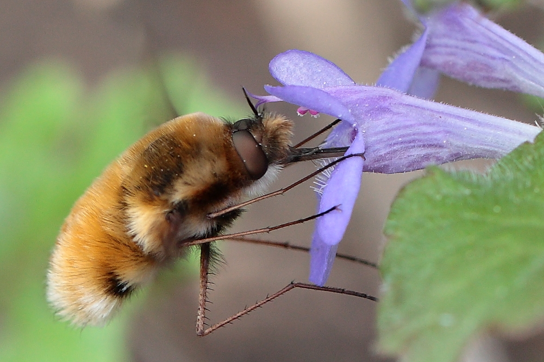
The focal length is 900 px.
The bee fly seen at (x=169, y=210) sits 3.2 cm from the camera.
